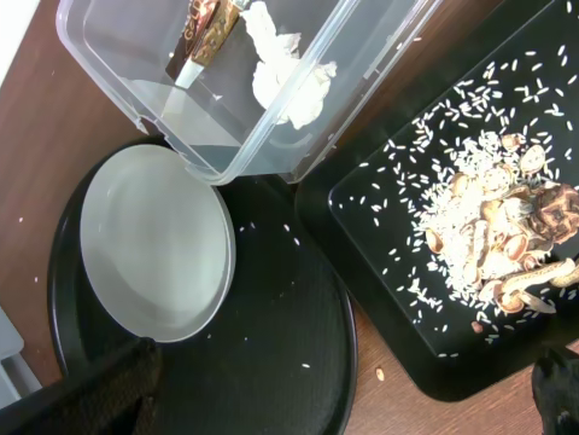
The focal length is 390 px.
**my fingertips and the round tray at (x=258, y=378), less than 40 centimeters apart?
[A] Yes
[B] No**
[A]

